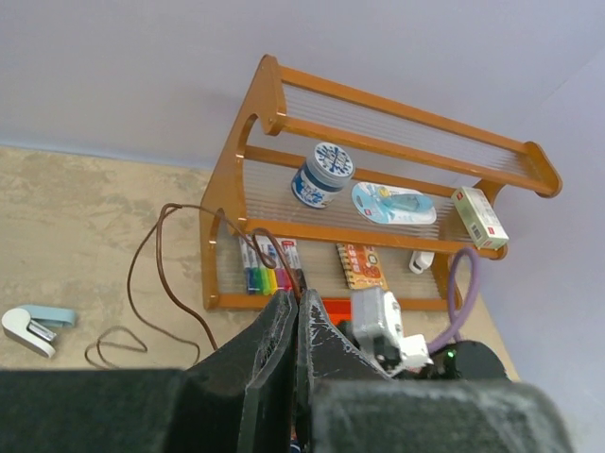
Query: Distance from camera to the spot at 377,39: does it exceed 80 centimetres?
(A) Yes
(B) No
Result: (B) No
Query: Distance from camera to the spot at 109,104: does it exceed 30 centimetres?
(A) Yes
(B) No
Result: (A) Yes
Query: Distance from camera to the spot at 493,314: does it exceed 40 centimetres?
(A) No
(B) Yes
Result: (B) Yes
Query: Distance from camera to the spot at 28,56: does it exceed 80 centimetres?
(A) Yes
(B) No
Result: (B) No
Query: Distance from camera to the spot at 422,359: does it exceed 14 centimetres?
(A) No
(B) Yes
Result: (B) Yes
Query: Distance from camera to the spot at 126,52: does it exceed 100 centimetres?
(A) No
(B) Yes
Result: (A) No
